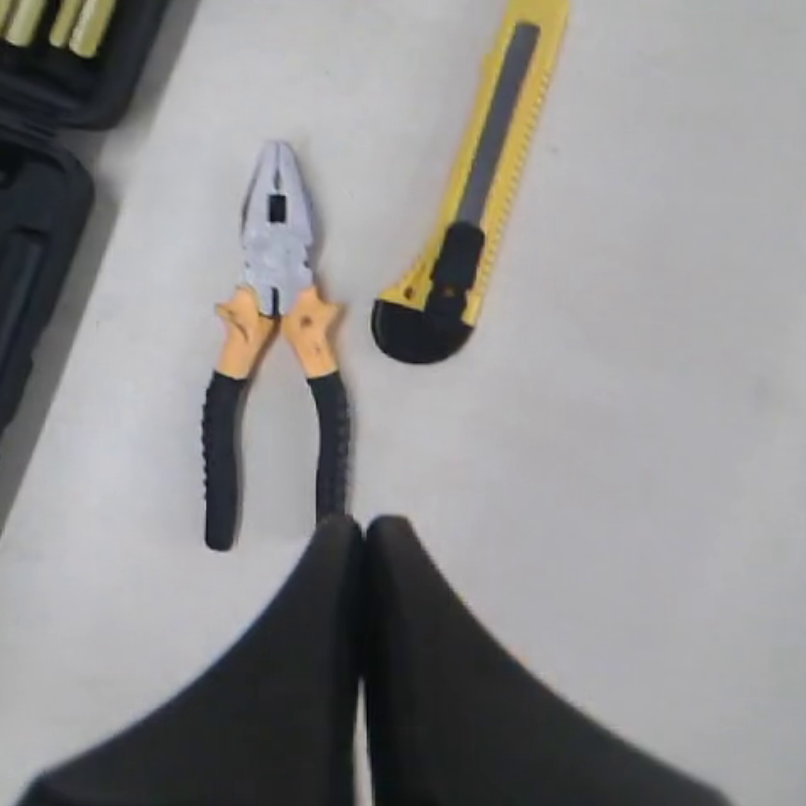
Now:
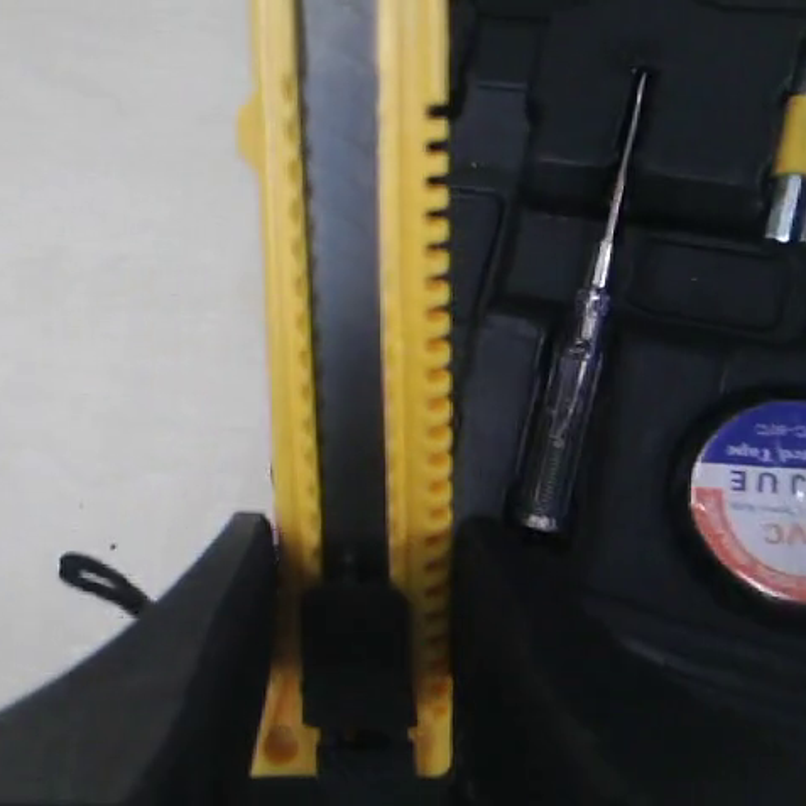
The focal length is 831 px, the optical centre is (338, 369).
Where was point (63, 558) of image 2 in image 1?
out of view
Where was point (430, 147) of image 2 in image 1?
moved
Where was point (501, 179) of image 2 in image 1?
out of view
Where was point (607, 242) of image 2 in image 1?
out of view
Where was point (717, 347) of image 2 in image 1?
out of view
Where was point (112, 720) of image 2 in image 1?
on the gripper
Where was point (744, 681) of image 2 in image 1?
out of view
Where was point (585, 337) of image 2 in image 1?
out of view
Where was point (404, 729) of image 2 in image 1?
moved
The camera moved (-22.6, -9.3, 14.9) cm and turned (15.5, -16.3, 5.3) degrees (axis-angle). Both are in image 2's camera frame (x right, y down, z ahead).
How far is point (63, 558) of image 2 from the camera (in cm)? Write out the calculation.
Same point in image 1: out of view, so can't triangulate
Depth: about 29.7 cm
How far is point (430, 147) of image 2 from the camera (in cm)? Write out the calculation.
Same point in image 1: it moved, so can't triangulate
Depth: about 10.2 cm
